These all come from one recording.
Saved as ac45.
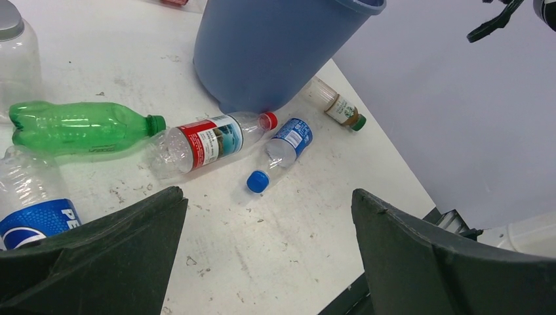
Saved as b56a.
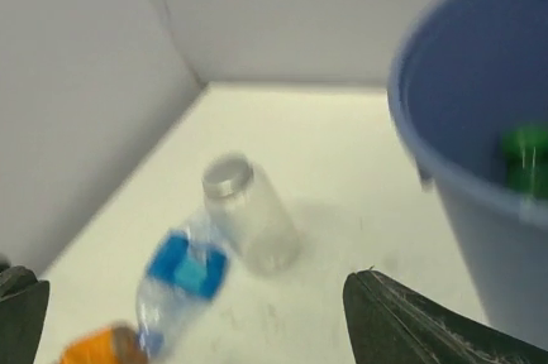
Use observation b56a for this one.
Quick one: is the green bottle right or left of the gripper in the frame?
right
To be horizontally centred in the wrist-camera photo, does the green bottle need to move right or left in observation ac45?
right
